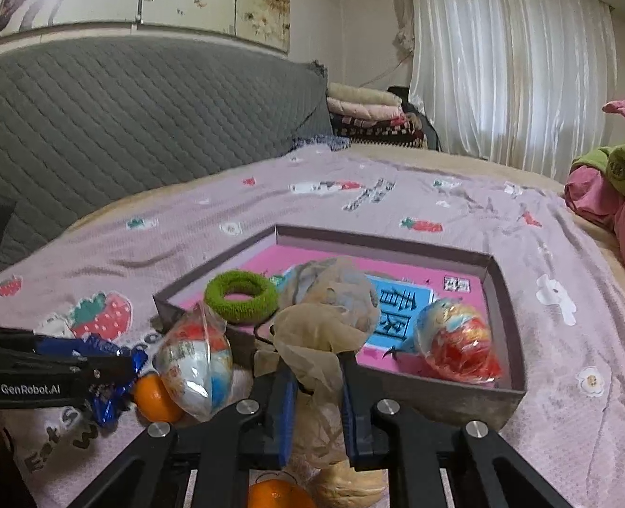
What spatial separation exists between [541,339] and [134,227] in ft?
2.121

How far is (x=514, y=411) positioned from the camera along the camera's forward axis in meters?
0.126

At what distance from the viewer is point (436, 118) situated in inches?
90.23

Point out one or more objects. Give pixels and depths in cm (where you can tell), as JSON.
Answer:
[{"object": "bed", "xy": [558, 418]}, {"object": "shallow box", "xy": [501, 324], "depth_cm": 21.3}]

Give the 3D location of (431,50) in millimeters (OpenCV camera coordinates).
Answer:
(1066, -1906, 2034)

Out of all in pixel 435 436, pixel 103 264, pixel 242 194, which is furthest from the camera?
pixel 242 194

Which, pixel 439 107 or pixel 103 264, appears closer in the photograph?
pixel 103 264

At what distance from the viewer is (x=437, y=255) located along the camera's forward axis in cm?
33.7

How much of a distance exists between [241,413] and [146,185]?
0.869 meters

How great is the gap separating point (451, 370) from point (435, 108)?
2.743 meters

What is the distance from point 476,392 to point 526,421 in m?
0.055

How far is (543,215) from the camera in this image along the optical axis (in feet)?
1.725

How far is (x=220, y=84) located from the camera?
972mm

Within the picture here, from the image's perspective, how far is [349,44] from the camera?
2362mm

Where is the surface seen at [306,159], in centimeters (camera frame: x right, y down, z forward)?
(-2.1, -33.3, 99.2)

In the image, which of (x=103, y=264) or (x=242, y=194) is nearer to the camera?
(x=103, y=264)

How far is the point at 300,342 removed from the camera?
0.105 m

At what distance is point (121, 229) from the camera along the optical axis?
48.0 cm
